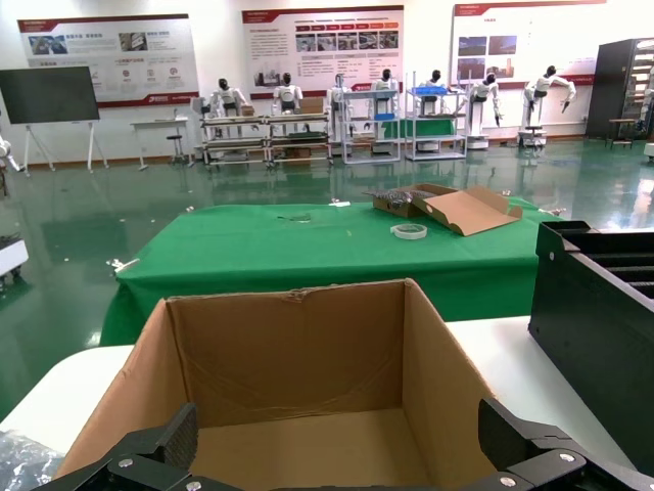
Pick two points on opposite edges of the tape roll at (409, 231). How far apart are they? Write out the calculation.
True span ≈ 9.4 cm
Opposite edges: (390, 231), (426, 231)
Apparent span = 426 - 390 = 36 px
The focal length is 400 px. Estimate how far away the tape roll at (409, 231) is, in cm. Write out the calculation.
Depth = focal length * true span / apparent span = 400 * 9.4 / 36 = 104.4 cm
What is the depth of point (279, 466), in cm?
38.3
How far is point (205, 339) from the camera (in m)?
0.40
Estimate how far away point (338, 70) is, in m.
6.87
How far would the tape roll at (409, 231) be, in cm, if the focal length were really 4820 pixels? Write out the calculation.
Depth = focal length * true span / apparent span = 4820 * 9.4 / 36 = 1258.6 cm
